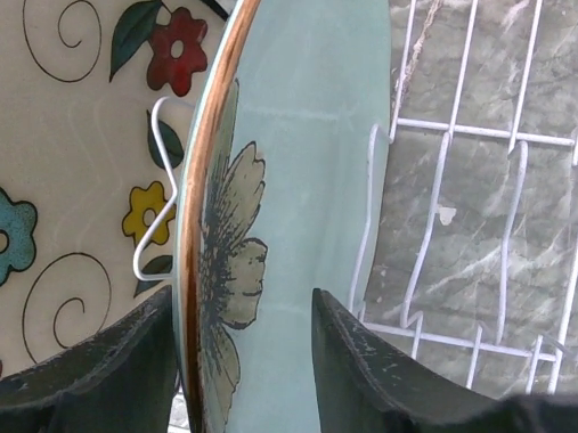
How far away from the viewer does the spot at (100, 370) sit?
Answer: 8.0 cm.
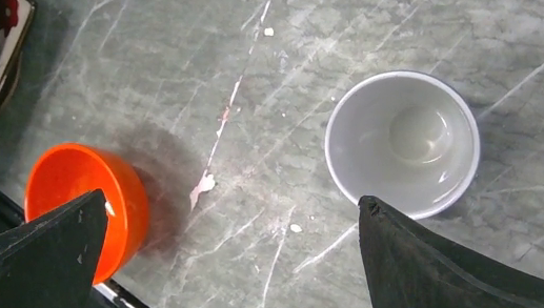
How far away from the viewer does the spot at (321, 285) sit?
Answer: 32.7 cm.
